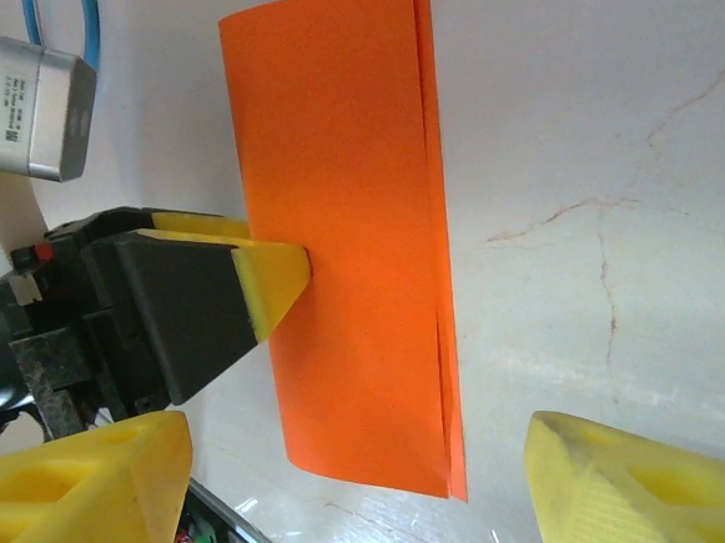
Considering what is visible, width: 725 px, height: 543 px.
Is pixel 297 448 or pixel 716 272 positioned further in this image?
pixel 297 448

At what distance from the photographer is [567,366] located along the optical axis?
152mm

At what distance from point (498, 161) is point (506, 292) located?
0.042 m

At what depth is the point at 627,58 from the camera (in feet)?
0.393

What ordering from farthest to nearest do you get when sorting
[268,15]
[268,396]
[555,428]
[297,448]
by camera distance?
1. [268,396]
2. [297,448]
3. [268,15]
4. [555,428]

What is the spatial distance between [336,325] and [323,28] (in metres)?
0.120

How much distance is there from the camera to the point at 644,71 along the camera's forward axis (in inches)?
4.65

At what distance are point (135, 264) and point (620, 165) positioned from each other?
14.4cm

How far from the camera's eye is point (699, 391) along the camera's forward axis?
0.421 feet

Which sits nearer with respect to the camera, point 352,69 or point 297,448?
point 352,69

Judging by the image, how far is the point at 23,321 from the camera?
0.490ft

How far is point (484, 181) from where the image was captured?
0.512 ft

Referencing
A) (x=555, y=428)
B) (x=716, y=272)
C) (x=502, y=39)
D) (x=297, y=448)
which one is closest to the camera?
(x=555, y=428)

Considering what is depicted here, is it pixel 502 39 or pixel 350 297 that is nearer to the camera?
pixel 502 39

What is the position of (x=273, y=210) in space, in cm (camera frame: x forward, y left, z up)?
(22.1, 4.0, 2.8)

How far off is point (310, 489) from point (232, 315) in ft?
0.534

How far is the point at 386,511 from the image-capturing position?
23.8 cm

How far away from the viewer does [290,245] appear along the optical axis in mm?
193

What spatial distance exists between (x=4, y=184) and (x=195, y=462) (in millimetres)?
312

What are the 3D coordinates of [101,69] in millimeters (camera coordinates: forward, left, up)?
(349, 191, 148)

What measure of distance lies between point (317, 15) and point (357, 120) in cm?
4.4

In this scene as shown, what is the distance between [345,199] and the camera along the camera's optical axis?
198 millimetres

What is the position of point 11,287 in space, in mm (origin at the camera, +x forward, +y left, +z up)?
(147, 108, -5)
